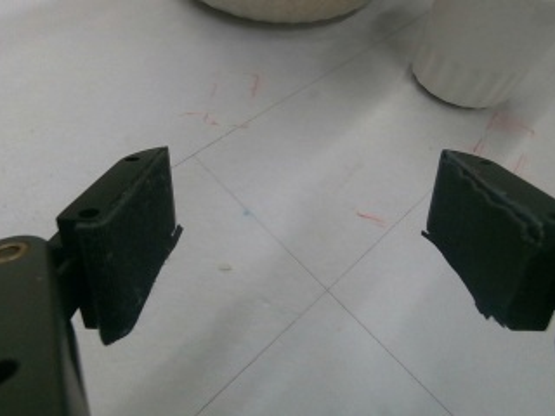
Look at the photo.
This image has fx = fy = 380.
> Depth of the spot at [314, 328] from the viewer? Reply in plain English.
The spot at [314, 328] sits about 5.8 in away.
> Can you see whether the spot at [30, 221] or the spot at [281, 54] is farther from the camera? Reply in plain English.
The spot at [281, 54] is deeper.
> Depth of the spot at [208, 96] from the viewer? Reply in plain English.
I'd estimate 8.3 in.
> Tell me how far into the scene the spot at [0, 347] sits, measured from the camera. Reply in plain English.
Its depth is about 2.1 in.
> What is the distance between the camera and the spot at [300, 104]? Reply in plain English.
8.3 in or so.
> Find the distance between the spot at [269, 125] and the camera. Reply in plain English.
7.9 in from the camera.
